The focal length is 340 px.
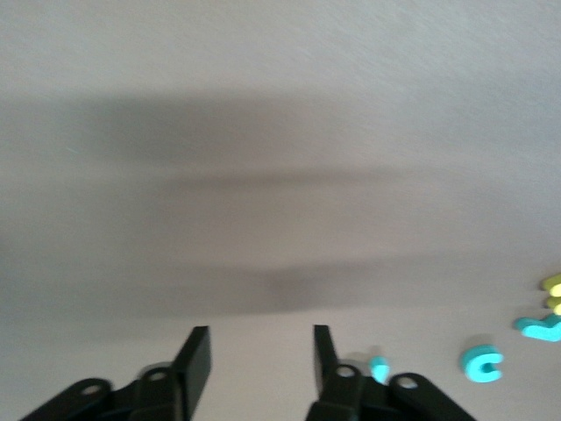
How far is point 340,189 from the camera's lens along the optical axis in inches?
7.03

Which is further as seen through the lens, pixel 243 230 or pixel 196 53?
pixel 243 230

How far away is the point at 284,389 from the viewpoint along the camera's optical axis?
9.10 inches

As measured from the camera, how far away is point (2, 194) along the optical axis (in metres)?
0.179

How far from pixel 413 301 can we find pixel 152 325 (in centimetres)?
16.1

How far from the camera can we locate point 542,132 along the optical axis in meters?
0.168

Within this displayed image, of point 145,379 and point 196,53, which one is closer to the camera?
point 145,379

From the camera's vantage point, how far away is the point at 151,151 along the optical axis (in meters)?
0.171

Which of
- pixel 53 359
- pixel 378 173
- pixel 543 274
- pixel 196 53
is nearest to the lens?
pixel 196 53

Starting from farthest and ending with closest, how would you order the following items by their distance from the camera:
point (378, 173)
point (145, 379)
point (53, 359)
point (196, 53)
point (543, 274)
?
point (53, 359) → point (543, 274) → point (378, 173) → point (196, 53) → point (145, 379)

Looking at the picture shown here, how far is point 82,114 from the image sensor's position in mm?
165

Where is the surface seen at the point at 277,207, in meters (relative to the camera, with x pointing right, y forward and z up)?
(-0.003, 0.182, 0.004)

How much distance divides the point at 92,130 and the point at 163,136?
0.115 feet

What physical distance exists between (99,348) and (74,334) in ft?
0.059

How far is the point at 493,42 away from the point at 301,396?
0.235 meters

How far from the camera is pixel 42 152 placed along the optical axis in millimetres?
171

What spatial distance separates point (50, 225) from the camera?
0.610 ft

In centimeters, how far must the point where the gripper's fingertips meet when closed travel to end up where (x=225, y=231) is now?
6.1

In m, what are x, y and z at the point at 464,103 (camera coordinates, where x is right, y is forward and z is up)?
(0.087, 0.163, 0.054)

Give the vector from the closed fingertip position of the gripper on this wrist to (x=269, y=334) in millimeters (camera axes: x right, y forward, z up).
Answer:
(2, 49, -13)

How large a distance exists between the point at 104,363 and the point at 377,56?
0.802 feet

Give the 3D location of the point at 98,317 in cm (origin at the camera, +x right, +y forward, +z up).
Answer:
(-11.4, 20.8, -6.4)

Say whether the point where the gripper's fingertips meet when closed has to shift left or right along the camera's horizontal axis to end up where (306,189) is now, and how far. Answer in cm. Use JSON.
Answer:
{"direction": "right", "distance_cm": 2.2}

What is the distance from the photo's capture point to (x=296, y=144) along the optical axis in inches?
6.69

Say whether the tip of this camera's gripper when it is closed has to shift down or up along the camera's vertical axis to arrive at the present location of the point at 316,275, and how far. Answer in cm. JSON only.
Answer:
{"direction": "up", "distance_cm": 2.7}

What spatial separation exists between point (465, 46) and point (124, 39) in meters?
0.155

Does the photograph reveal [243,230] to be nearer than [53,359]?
Yes
